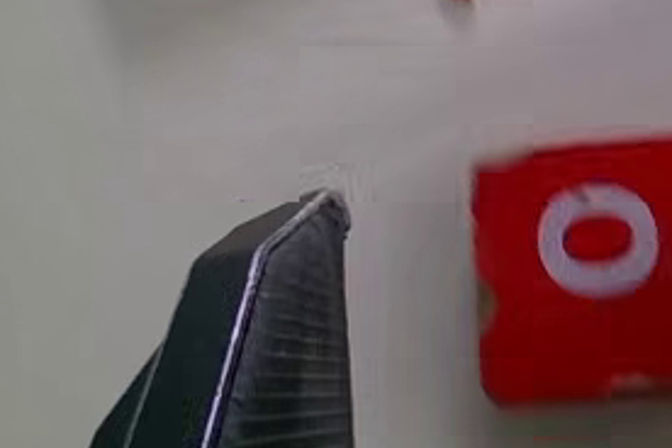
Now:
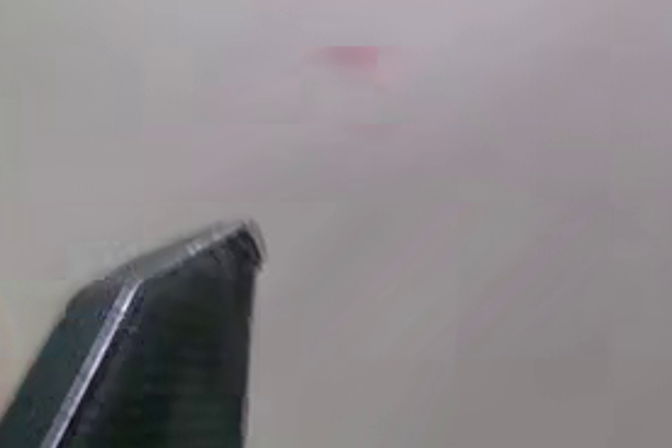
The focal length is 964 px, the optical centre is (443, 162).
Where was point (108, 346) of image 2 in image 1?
on the gripper
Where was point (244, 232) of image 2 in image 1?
on the gripper
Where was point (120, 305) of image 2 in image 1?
on the gripper
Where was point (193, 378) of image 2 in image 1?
on the gripper
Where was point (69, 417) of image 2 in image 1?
on the gripper
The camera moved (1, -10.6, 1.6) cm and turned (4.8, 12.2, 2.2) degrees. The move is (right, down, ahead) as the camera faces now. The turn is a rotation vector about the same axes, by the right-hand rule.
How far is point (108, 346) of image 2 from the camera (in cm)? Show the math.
In image 1: it moves with the camera, so can't triangulate
Depth ≈ 7.2 cm
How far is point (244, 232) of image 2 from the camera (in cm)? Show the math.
In image 1: it moves with the camera, so can't triangulate
Depth ≈ 10.5 cm
